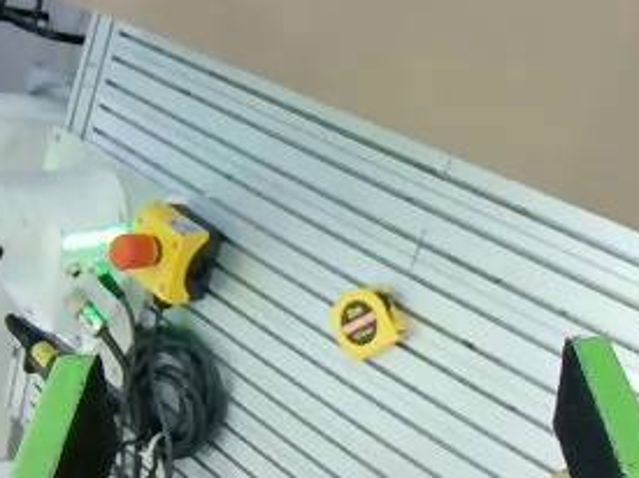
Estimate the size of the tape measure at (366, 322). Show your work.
Actual size: about 5.7 cm
Edges: (351, 291), (380, 349)
Size in the image = sqrt((380 - 351)^2 + (349 - 291)^2) = 65 px
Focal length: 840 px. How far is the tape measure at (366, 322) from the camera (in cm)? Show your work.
Depth = focal length * actual size / size in the image = 840 * 5.7 / 65 = 73.7 cm
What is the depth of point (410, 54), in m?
0.558
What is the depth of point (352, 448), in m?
0.738
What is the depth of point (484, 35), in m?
0.523
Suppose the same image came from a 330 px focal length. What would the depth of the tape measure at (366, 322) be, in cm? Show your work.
Depth = focal length * actual size / size in the image = 330 * 5.7 / 65 = 28.9 cm
